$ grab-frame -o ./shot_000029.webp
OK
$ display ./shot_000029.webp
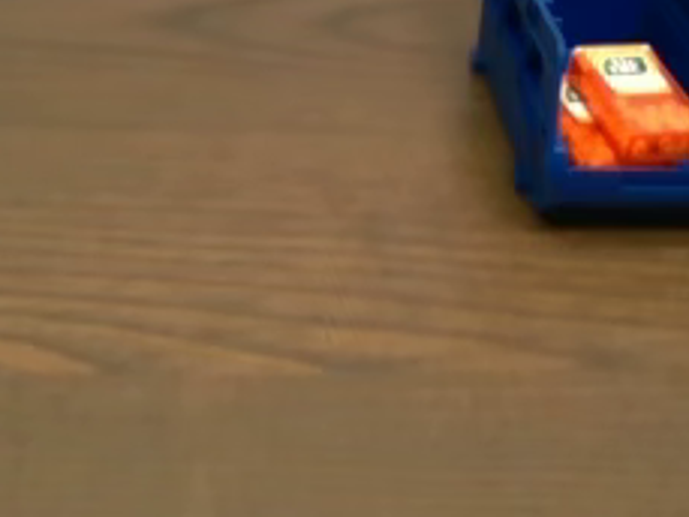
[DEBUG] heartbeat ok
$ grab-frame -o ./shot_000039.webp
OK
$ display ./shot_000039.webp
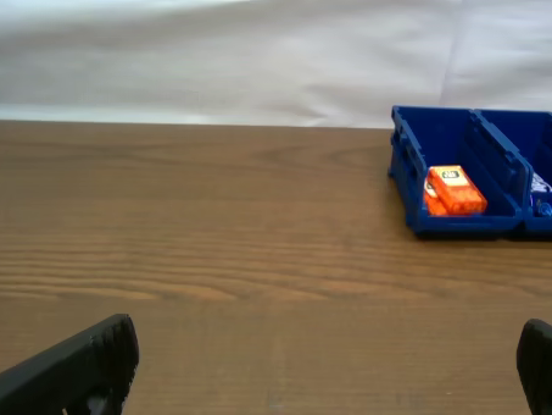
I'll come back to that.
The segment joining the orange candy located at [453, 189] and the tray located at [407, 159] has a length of 5.7 cm.
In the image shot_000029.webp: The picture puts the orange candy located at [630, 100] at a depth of 38.5 cm.
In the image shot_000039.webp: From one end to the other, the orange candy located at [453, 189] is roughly 6.0 cm.
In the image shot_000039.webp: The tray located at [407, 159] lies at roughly 40.8 cm from the camera.
